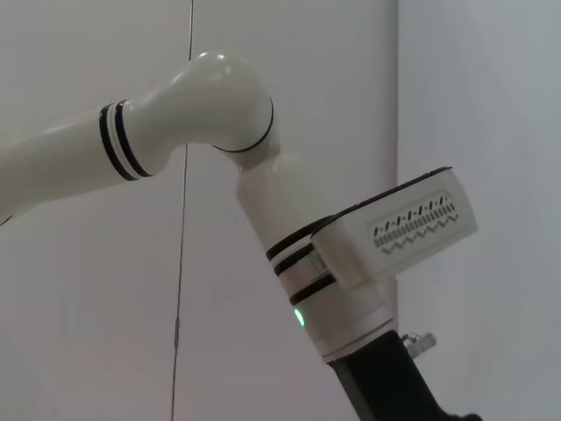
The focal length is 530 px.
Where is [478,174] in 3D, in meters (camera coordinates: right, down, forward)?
(0.249, -0.048, 0.693)

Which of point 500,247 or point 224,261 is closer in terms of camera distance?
point 500,247

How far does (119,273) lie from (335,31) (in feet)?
1.709

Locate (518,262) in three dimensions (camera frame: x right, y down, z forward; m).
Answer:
(0.269, 0.059, 0.620)

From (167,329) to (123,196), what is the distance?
21.3 centimetres

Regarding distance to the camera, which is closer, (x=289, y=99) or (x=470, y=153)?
(x=470, y=153)

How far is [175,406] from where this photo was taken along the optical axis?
0.812m

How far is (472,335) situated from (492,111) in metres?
0.288

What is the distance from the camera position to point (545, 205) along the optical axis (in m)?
0.584

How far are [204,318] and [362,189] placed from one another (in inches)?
13.08

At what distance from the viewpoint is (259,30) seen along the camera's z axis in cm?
85.5

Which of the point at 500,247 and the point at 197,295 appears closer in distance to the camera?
the point at 500,247

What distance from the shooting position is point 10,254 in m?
0.765

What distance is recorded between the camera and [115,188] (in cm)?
80.5

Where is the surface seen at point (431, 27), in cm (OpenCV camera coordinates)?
(21.8, -27.7, 80.4)

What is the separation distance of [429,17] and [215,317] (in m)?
0.565

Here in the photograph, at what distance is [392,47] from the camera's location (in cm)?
91.0

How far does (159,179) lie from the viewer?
821 millimetres

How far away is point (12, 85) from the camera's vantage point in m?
0.771

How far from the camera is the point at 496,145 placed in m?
0.661

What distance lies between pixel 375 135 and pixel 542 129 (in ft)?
1.097
